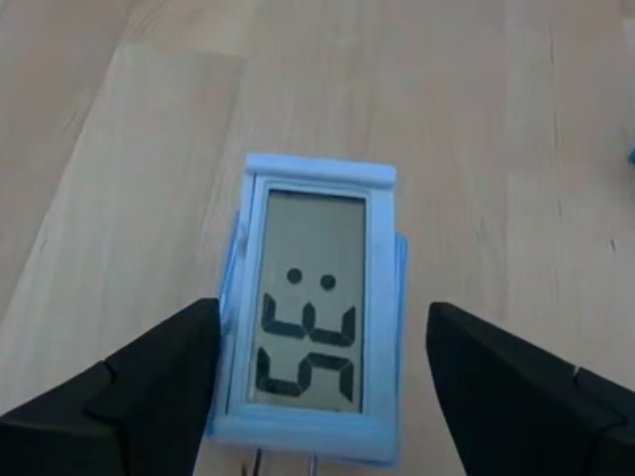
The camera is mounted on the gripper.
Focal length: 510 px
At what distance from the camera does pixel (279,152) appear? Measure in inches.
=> 6.5
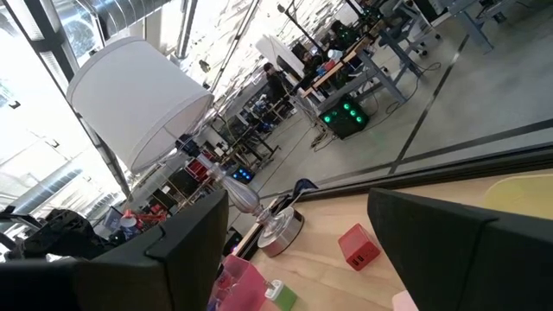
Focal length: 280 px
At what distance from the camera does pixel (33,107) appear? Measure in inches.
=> 125.0
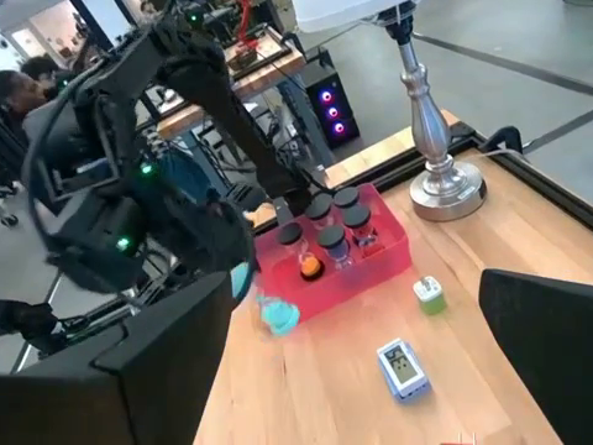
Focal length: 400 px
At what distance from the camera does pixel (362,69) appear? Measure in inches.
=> 147.4
